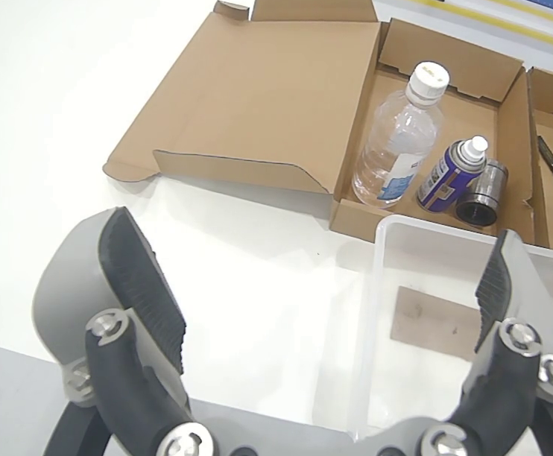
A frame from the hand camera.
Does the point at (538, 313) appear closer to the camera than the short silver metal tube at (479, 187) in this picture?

Yes

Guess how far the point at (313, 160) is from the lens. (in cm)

38.1 cm

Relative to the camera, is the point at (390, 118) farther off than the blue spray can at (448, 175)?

No

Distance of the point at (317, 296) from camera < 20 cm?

No

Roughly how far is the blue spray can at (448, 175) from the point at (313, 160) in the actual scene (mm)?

146 mm

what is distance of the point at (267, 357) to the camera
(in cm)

35.3 cm

